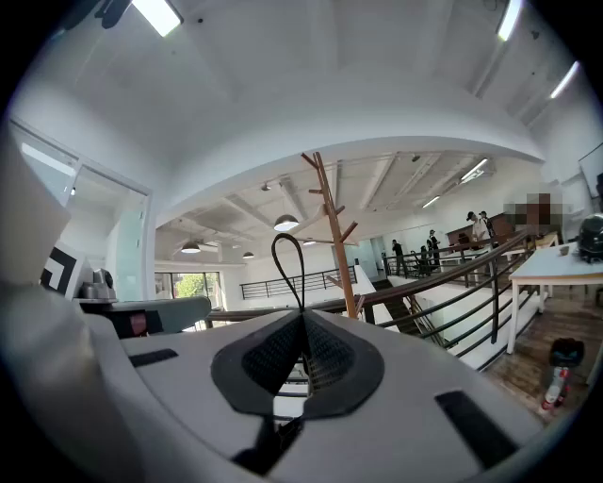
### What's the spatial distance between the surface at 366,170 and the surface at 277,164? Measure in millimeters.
3402 mm

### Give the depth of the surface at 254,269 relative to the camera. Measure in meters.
6.859 m

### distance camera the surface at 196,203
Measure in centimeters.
140.5 cm

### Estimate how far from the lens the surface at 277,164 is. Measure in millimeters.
1190 mm

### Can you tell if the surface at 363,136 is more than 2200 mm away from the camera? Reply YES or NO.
NO

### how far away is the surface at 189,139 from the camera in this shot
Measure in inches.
54.4 in

